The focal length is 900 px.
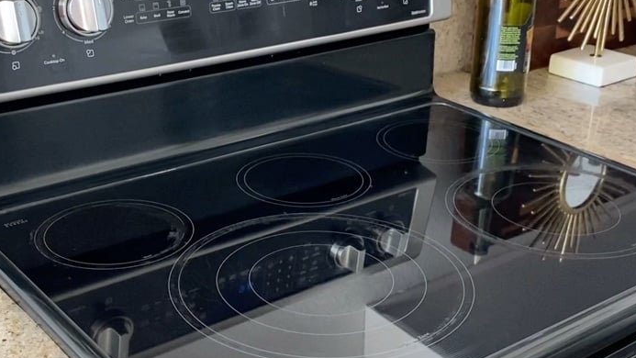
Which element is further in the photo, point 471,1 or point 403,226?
point 471,1

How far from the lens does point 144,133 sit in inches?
39.5

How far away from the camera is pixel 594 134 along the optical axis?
1177mm

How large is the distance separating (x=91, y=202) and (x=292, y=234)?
0.73ft

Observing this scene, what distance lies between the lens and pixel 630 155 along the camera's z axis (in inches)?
43.5

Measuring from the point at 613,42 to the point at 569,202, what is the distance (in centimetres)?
66

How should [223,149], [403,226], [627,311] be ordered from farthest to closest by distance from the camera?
[223,149]
[403,226]
[627,311]

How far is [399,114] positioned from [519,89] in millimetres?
178

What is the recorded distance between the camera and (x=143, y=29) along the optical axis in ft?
3.10

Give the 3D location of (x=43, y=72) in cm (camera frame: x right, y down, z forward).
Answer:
(-27, -11, 89)

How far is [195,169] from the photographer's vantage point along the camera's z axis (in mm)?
1031

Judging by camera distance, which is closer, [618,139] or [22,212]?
[22,212]

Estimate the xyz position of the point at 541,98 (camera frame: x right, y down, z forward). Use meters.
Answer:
(0.32, -0.12, 1.30)

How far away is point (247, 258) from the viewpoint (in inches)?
33.0

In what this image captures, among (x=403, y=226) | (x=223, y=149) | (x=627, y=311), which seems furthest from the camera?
(x=223, y=149)

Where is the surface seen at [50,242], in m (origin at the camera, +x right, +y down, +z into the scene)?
(-0.26, 0.06, 0.86)

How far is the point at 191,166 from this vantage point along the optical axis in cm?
103

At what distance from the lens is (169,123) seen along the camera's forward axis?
1.02 m

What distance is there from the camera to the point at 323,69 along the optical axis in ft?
3.70

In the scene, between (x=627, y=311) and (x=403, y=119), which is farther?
(x=403, y=119)

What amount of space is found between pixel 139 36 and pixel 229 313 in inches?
13.7

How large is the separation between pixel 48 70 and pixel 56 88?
21 mm

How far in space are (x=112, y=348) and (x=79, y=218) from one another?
0.26 meters
